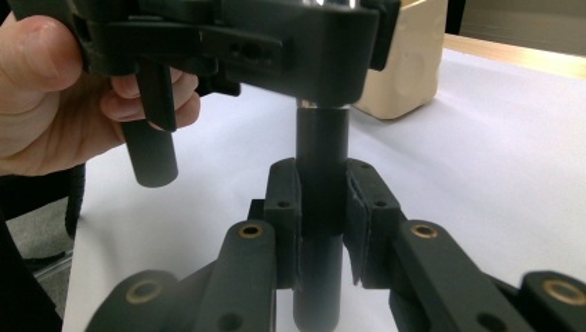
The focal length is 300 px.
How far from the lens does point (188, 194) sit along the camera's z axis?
0.285 metres

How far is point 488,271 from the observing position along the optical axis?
0.174 metres

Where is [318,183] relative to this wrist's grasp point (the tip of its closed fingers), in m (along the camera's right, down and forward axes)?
(-0.002, -0.004, -0.030)

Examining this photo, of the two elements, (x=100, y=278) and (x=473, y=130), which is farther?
(x=473, y=130)

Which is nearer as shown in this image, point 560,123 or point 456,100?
point 560,123

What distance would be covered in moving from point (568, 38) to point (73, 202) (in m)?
1.605

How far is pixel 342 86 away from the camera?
0.067 meters

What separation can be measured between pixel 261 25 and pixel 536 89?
1.147 feet

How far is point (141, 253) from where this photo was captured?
0.239 meters

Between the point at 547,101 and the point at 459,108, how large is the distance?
76mm

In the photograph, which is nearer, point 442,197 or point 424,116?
point 442,197

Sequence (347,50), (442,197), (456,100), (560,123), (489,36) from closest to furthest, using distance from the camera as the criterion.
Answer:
(347,50) → (442,197) → (560,123) → (456,100) → (489,36)

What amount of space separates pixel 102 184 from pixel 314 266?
321 mm

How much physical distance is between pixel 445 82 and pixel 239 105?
10.23 inches

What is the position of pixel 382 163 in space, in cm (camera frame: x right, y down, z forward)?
(8.0, -0.2, 26.4)

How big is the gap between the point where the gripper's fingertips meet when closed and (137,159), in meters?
0.139

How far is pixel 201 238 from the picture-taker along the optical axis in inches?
9.42

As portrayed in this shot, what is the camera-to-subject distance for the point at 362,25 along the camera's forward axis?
0.208 feet

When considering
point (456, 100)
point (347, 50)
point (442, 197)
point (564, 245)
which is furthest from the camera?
point (456, 100)

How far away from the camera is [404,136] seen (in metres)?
0.287

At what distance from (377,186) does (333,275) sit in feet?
0.101

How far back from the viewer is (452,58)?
0.391 metres

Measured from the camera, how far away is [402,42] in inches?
10.09

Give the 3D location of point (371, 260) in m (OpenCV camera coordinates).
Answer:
(0.020, 0.023, 0.075)

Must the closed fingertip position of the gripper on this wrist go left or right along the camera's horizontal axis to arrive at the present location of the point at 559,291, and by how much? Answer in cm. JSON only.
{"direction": "right", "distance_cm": 4.0}

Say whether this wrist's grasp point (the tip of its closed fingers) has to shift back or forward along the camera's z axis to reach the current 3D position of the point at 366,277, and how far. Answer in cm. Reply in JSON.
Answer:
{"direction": "back", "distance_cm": 3.6}

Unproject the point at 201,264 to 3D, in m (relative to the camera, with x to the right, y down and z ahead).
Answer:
(-0.066, 0.072, 0.219)
